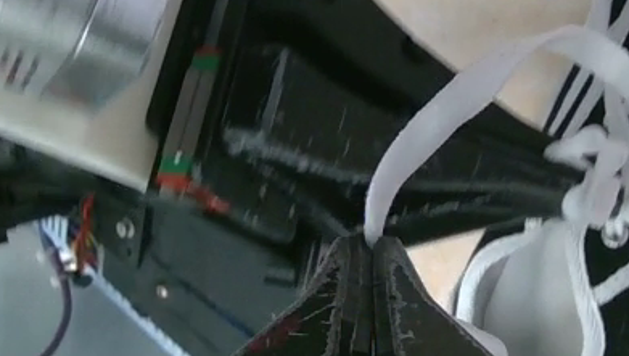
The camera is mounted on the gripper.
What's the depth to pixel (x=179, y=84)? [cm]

15.3 cm

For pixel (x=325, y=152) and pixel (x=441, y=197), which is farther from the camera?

pixel (x=441, y=197)

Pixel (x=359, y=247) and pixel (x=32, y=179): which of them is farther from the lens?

pixel (x=32, y=179)

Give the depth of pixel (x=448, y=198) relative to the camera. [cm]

20.0 cm

